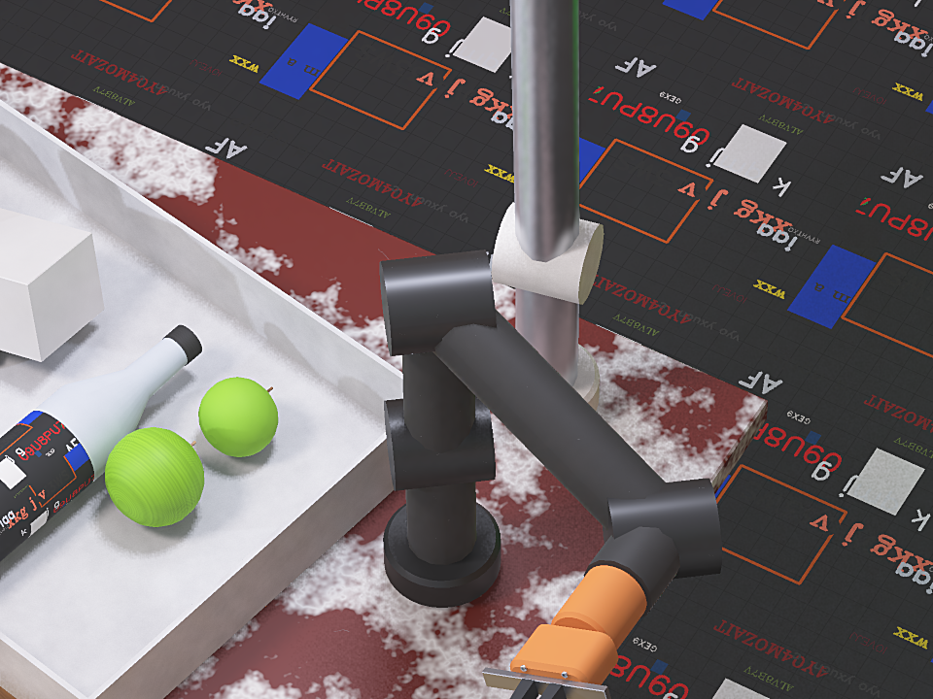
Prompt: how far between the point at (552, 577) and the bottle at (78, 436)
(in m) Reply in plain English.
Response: Measured point to point, the point at (552, 577) and the bottle at (78, 436) are 0.40 m apart.

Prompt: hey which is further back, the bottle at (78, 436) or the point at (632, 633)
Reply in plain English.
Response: Comparing the point at (632, 633) and the bottle at (78, 436), the more distant object is the point at (632, 633).

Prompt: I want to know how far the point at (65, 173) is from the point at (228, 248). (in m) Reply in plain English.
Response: The vector from the point at (65, 173) to the point at (228, 248) has a length of 0.15 m.

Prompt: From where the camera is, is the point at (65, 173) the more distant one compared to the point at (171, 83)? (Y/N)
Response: N.

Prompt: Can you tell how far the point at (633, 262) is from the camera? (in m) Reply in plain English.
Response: The distance from the camera to the point at (633, 262) is 4.17 m.

